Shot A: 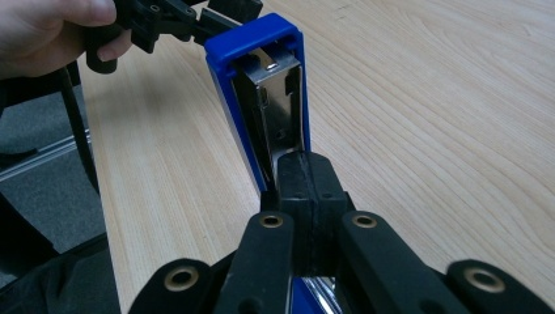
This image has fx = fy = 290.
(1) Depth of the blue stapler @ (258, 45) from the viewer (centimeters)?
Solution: Maybe 7.8 centimeters.
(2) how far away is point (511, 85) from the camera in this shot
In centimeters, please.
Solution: The camera is 23.8 centimeters from point (511, 85).
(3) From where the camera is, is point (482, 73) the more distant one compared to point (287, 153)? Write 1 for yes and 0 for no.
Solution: 1
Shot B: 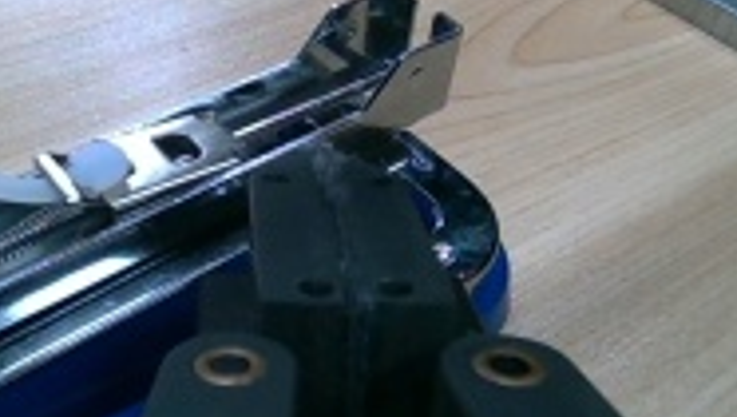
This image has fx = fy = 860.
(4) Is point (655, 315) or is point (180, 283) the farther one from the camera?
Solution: I think point (655, 315).
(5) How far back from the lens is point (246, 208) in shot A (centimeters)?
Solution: About 19.5 centimeters from the camera.
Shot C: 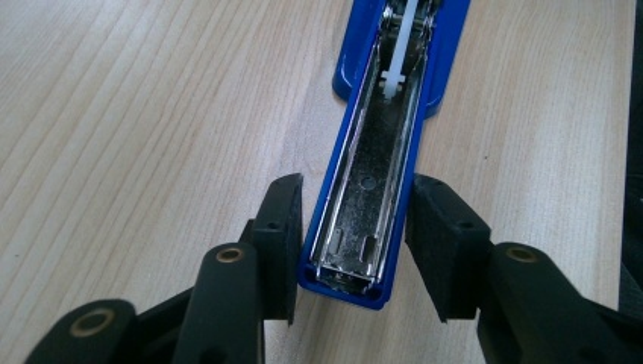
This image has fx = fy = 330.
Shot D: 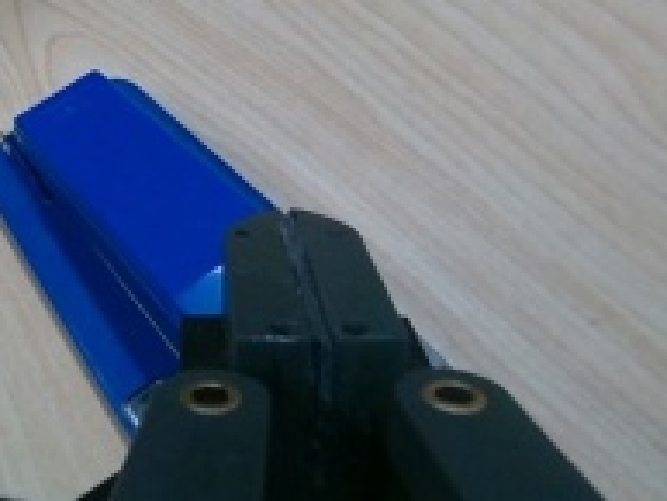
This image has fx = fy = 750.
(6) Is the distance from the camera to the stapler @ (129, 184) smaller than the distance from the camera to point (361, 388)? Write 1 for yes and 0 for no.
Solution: 0
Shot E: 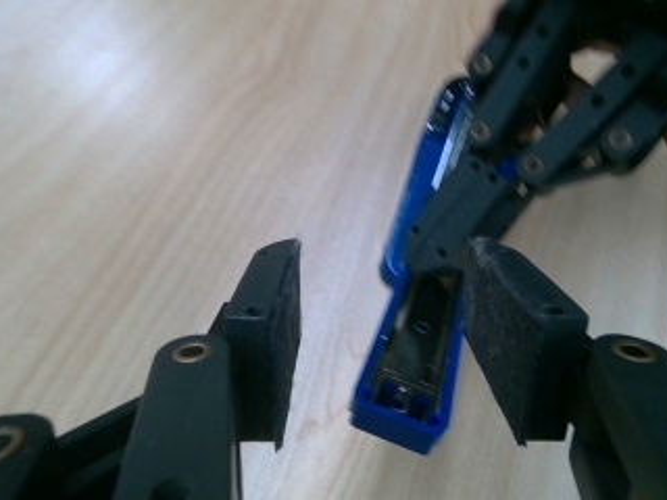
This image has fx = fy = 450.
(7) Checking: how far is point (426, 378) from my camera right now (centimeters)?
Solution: Its depth is about 12.8 centimeters.
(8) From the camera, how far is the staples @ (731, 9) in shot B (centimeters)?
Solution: Depth: 21.3 centimeters.
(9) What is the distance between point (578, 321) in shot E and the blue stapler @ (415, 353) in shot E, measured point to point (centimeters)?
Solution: Close to 7.0 centimeters.
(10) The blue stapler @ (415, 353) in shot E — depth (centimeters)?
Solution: 13.4 centimeters.
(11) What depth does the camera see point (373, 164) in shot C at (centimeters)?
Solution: It's 9.0 centimeters away.
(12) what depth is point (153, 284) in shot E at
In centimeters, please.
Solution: It's about 22.1 centimeters away.
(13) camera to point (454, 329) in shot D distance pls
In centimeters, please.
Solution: Approximately 16.6 centimeters.
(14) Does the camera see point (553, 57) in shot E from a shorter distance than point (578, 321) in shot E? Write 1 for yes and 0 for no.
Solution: 0
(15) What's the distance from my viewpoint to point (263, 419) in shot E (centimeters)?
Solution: Around 7.7 centimeters.
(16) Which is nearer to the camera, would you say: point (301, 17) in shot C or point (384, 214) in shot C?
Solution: It's point (384, 214) in shot C.
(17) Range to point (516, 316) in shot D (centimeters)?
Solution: It's roughly 16.8 centimeters from the lens.
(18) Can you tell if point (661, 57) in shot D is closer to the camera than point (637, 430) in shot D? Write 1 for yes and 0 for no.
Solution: 0
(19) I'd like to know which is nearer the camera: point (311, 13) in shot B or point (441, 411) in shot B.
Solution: Point (441, 411) in shot B is closer to the camera.
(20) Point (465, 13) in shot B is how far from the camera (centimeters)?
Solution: Looks like 21.1 centimeters.
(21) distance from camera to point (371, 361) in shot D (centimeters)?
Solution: It's roughly 7.9 centimeters from the lens.
